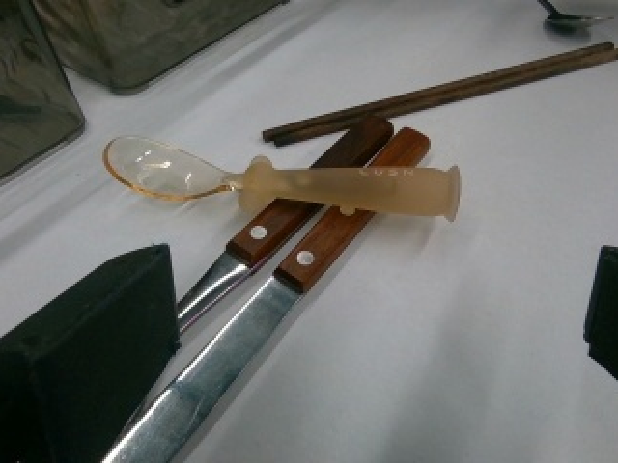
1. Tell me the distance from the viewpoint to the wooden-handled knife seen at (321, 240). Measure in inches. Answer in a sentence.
The range from the camera to the wooden-handled knife seen at (321, 240) is 6 inches.
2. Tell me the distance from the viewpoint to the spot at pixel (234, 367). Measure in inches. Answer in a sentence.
The range from the camera to the spot at pixel (234, 367) is 5 inches.
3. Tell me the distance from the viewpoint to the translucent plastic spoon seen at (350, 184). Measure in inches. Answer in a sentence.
The range from the camera to the translucent plastic spoon seen at (350, 184) is 6 inches.
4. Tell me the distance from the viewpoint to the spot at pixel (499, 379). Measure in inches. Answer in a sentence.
The range from the camera to the spot at pixel (499, 379) is 5 inches.
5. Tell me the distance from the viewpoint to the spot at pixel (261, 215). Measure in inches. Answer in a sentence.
The range from the camera to the spot at pixel (261, 215) is 6 inches.
